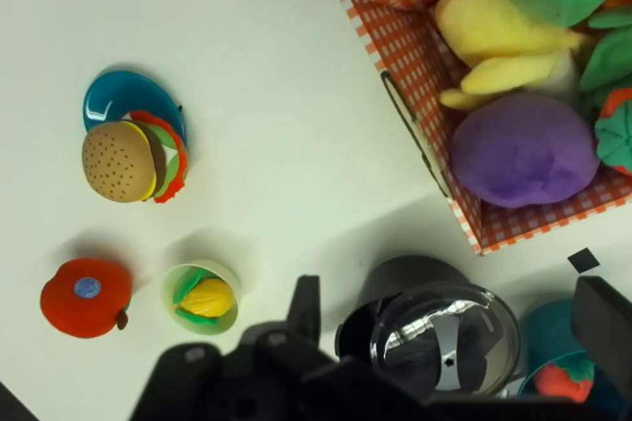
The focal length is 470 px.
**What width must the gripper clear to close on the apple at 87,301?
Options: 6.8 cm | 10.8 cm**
6.8 cm

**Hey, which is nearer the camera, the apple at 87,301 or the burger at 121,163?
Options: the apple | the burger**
the burger

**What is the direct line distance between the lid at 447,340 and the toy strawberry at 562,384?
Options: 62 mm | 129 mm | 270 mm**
129 mm

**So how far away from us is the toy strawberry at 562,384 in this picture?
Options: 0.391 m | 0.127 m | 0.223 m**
0.391 m

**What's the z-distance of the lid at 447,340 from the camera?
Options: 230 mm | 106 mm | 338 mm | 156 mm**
338 mm

